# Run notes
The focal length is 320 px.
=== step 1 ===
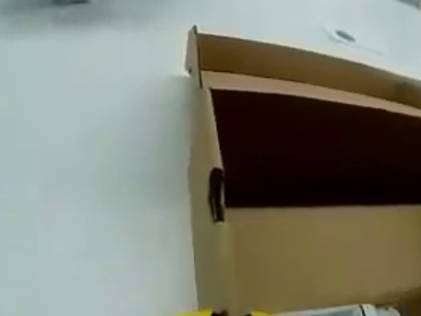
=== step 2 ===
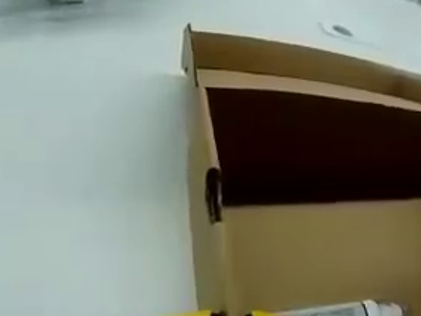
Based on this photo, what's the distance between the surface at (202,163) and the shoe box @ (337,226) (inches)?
5.4
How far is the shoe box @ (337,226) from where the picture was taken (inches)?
9.3
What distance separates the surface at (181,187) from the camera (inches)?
9.7
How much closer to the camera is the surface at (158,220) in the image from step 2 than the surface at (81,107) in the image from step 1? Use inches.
2.7
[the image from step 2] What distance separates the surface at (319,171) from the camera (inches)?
9.5
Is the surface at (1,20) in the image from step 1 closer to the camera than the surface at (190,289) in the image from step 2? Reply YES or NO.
NO.
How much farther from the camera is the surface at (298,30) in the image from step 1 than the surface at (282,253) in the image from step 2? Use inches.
11.2
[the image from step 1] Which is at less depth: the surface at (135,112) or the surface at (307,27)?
surface at (135,112)
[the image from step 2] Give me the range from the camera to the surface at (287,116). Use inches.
8.0
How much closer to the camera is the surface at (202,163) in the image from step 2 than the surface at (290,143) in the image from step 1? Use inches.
2.3
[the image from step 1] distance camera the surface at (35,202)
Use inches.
8.5
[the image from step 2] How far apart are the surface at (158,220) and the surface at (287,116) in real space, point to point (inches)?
4.6
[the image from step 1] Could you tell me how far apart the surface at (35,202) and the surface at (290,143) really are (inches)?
7.8
